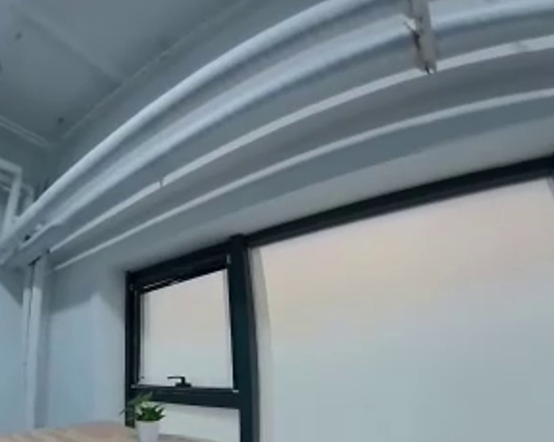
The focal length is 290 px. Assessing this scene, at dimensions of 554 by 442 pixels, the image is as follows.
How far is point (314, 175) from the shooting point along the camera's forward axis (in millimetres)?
1339

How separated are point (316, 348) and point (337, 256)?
17.89 inches

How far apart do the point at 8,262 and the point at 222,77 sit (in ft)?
7.44

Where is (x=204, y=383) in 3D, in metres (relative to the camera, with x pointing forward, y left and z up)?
(1.450, 0.361, -0.911)

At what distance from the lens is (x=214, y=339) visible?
1.54 meters

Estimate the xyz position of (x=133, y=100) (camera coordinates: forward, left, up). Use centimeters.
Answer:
(203.3, 97.6, 95.5)

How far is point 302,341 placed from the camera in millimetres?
1394

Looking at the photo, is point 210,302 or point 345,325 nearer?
point 345,325

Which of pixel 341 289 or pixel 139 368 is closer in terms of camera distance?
pixel 341 289

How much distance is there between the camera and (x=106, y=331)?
1565 millimetres

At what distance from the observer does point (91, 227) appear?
1.68 metres

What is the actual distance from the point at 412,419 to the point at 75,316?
6.969 feet

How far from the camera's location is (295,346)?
4.575 feet

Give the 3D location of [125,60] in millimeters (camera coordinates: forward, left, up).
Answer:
(1971, 989, 1267)

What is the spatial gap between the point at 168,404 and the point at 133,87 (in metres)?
2.33

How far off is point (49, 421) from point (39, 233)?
151.6cm

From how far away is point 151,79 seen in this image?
6.641ft

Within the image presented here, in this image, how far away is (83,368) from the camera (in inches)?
56.89

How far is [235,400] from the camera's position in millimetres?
1311

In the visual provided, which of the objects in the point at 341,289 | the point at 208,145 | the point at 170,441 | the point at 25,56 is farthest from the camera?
the point at 25,56

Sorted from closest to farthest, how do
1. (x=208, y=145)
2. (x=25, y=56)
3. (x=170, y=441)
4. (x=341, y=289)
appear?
(x=170, y=441) → (x=208, y=145) → (x=341, y=289) → (x=25, y=56)

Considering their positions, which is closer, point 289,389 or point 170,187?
point 289,389

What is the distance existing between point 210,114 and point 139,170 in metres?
0.43
